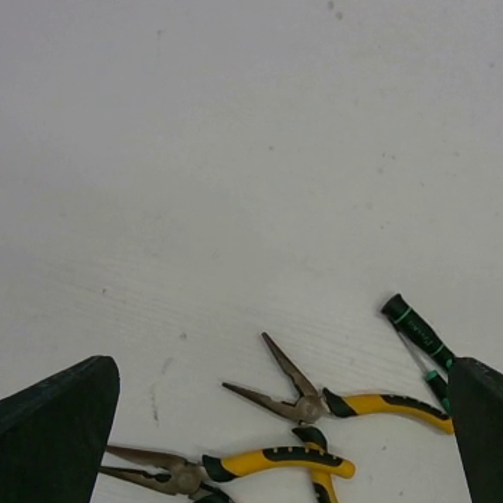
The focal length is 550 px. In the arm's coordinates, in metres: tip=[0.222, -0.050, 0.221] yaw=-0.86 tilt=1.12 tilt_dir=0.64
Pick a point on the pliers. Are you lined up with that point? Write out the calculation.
Pliers: pixel (188, 478)
Spot straight below the gripper: (242, 411)
Offset right in the picture ~ -0.032 m
Offset up in the picture ~ -0.042 m
Picture right, in the arm's axes = (cos(yaw), sin(yaw)) = (cos(-0.86), sin(-0.86)) = (0.652, -0.758)
Picture up, in the arm's axes = (-sin(yaw), cos(yaw)) = (0.758, 0.652)
Move = offset right * picture right + offset up * picture up = -0.032 * (0.652, -0.758) + (-0.042) * (0.758, 0.652) = (-0.053, -0.003) m
New position = tip + move = (0.222, -0.050) + (-0.053, -0.003) = (0.169, -0.053) m
Length of the move = sqrt((-0.053)**2 + (-0.003)**2) = 0.053 m
Lined up (within 0.02 m)? 0.053 >= 0.02, so no
